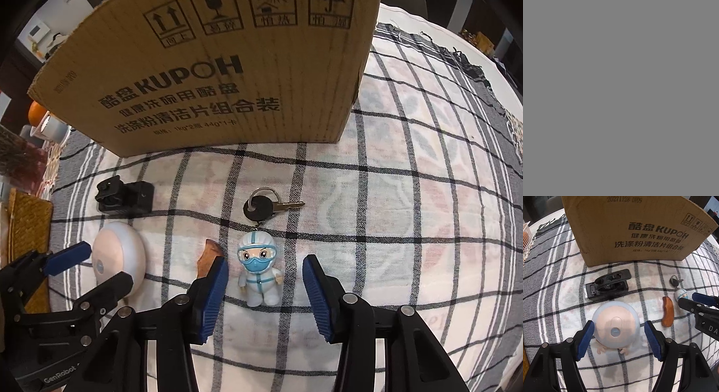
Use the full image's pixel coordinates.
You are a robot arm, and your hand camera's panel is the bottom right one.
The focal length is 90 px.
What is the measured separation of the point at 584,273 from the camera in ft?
0.540

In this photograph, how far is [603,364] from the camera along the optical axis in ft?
0.410

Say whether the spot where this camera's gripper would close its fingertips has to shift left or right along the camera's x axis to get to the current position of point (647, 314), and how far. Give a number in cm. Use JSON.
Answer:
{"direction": "right", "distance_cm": 4.9}

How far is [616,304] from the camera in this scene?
129 mm

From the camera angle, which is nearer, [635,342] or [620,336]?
[620,336]

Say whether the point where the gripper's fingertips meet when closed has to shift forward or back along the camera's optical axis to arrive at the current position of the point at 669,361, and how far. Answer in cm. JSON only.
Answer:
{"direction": "back", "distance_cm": 8.2}

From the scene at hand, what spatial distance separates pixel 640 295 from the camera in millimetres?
163

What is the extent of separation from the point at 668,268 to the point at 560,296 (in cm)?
23.3

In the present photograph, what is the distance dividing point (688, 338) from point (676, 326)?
0.173ft

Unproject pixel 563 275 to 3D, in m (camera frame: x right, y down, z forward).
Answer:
(-0.117, -0.038, 0.160)

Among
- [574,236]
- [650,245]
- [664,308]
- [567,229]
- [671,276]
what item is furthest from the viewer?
[567,229]

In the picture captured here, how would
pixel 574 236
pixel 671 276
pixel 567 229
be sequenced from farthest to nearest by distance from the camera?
pixel 567 229
pixel 671 276
pixel 574 236

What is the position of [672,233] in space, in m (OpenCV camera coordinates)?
(0.077, -0.092, 0.100)

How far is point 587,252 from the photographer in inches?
4.85

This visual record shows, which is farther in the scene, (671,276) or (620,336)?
(671,276)

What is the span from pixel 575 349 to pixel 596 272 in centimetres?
13.6

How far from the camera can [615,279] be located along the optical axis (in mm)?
117

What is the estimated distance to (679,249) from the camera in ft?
0.469

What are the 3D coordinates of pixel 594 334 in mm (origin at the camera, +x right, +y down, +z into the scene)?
(-37, 57, 117)

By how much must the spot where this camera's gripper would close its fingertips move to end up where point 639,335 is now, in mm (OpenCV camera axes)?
(34, 29, 16)

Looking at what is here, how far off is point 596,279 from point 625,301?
2.47 inches

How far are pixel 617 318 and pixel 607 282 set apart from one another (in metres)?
0.048

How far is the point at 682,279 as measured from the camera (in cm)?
17.9

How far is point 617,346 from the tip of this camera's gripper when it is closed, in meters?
0.035

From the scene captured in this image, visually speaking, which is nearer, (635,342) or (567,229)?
(635,342)

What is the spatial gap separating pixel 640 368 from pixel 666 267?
217mm

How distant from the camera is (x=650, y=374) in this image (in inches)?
4.89
